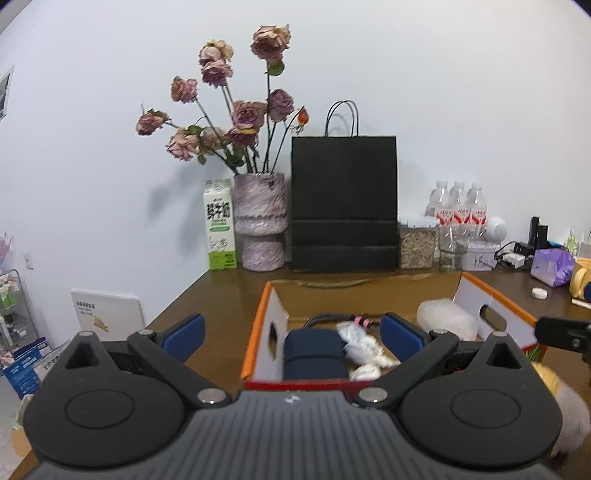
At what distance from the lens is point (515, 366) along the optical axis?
65 mm

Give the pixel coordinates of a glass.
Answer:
[453,251]

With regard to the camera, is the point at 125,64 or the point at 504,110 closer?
the point at 504,110

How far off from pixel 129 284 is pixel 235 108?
0.74 metres

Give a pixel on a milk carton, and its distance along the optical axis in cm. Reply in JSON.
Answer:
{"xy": [219, 225], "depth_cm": 68.8}

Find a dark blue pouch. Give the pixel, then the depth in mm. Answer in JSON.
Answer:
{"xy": [314, 355], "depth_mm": 288}

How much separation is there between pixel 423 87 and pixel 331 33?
0.31 meters

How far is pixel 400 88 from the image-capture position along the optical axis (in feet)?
2.13

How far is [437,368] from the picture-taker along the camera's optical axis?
2.90 inches

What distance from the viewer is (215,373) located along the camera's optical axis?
307mm

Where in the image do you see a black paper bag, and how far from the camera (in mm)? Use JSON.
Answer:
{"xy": [344, 207], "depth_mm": 639}

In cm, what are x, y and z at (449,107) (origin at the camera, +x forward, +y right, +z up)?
(64.3, 45.9, 41.1)

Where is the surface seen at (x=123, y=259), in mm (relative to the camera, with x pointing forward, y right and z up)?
(853, -608, -45)

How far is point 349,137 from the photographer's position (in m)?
0.61

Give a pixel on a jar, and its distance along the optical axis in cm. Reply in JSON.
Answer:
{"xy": [415, 246], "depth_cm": 64.4}

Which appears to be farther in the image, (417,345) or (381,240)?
(381,240)

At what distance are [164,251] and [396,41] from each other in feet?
3.23

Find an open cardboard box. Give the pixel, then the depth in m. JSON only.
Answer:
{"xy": [265, 313], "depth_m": 0.322}

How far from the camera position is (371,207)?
0.63 metres

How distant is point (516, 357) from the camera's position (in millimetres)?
66

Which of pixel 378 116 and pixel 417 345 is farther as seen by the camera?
pixel 378 116

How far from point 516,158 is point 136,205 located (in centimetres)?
126.7

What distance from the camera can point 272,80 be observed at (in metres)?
0.68
